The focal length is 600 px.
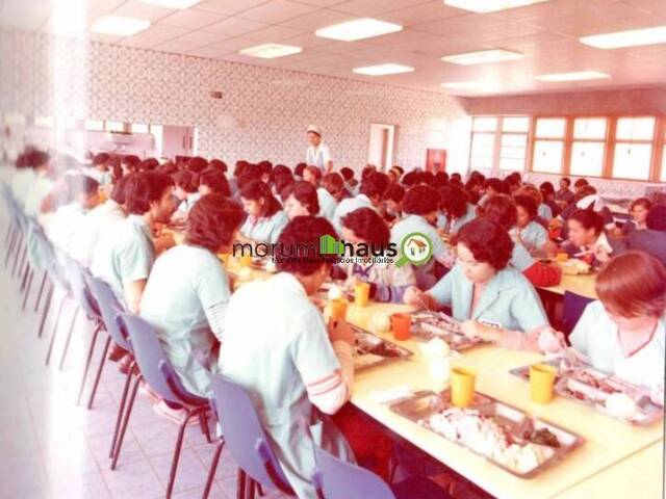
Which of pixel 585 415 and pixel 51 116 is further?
pixel 585 415

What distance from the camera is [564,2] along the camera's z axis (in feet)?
13.5

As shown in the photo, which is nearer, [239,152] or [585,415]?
[585,415]

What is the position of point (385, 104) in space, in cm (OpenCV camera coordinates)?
(87, -240, 985)

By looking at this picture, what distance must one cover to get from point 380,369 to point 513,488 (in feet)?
2.10

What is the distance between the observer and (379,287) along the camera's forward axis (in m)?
2.46

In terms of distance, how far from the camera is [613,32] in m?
4.94

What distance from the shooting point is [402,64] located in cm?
736

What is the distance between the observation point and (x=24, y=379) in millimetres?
472

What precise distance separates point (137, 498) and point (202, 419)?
35cm

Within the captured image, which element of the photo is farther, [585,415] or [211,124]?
[211,124]

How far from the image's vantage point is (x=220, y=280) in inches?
77.2

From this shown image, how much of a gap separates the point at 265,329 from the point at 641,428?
91cm

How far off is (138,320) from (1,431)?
1.35 metres

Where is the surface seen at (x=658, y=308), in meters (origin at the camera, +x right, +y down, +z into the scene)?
(0.84, 0.15, 1.54)

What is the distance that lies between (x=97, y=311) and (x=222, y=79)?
241 inches

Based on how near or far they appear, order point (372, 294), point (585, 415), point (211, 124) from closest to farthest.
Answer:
point (585, 415) → point (372, 294) → point (211, 124)

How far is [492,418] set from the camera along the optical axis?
4.59ft

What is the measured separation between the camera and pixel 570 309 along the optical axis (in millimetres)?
2592

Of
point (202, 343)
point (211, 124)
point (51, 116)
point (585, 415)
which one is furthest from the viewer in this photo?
point (211, 124)

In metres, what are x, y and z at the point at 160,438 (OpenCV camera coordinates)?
(-0.70, 0.77, 2.44)

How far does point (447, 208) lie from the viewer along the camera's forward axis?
4.22 m

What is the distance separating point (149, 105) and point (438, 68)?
12.1 ft
